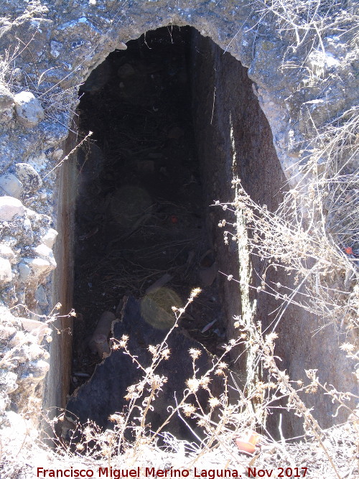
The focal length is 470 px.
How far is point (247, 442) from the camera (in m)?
1.765
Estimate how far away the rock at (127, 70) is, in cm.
570.3
